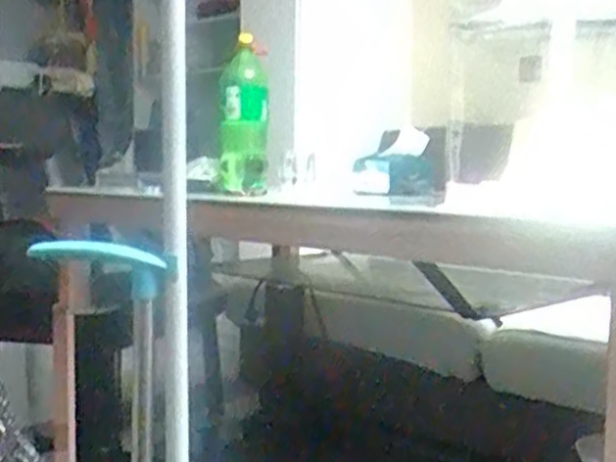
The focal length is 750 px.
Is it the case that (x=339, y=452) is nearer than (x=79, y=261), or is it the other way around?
(x=79, y=261)

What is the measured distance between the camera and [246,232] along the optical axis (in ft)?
3.911

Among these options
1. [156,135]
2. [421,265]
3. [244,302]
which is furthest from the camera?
[244,302]

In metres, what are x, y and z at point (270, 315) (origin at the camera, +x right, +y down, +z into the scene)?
(-0.109, 0.249, 2.213)

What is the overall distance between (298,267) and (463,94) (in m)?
0.902

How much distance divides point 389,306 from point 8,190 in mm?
1403

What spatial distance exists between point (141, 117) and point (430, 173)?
951mm

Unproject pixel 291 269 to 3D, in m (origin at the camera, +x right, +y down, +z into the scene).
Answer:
(-0.045, 0.105, 2.038)

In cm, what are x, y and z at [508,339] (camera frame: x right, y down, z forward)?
(49.8, 26.8, 185.9)

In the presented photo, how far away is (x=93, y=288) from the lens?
2.173 feet

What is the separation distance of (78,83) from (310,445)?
6.153 feet

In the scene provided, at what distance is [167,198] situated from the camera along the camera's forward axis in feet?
2.141

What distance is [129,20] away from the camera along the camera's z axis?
0.646 m

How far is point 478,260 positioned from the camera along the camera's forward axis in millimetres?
902

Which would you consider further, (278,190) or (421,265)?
(278,190)

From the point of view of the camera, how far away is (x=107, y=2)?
0.650 metres

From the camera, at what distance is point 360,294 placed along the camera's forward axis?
2011 mm

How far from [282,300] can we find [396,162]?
26.59 inches

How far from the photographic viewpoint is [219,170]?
1.615m

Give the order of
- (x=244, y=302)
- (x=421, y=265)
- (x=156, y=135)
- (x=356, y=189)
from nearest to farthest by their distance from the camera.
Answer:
1. (x=156, y=135)
2. (x=421, y=265)
3. (x=356, y=189)
4. (x=244, y=302)

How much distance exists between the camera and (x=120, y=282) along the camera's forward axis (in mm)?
648

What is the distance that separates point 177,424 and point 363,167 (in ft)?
2.969

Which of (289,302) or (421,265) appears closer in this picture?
(421,265)
